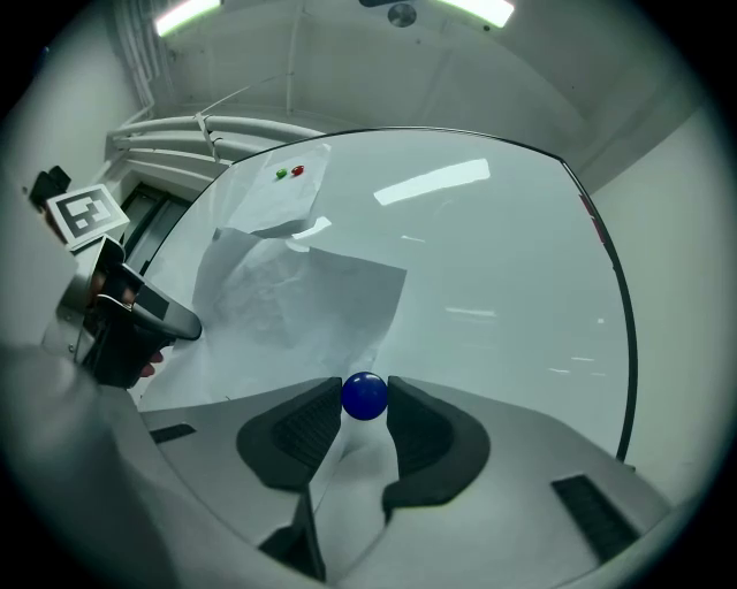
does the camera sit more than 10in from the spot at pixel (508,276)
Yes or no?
No
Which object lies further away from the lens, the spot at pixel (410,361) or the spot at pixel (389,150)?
spot at pixel (389,150)
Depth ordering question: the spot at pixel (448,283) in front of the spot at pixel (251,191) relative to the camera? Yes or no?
Yes
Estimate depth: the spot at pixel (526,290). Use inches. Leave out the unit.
5.1
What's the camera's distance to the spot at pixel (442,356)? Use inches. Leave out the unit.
4.7
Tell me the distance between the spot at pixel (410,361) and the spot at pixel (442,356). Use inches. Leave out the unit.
1.0
